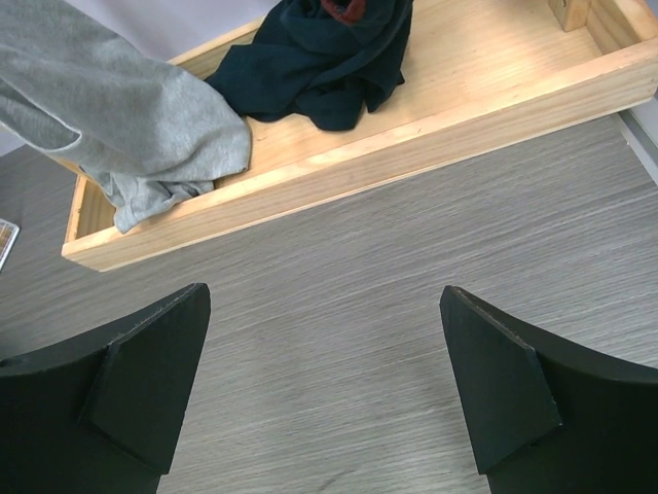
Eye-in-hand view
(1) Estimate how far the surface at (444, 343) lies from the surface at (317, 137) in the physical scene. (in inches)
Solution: 9.6 inches
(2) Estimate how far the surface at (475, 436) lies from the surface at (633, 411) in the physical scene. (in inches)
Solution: 2.7 inches
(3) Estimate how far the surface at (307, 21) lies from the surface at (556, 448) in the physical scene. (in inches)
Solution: 13.6 inches
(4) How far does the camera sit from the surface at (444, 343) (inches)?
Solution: 12.0 inches
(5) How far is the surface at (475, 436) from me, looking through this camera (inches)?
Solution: 4.5 inches
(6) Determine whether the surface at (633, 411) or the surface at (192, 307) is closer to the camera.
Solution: the surface at (633, 411)
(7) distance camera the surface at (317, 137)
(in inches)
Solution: 16.6 inches
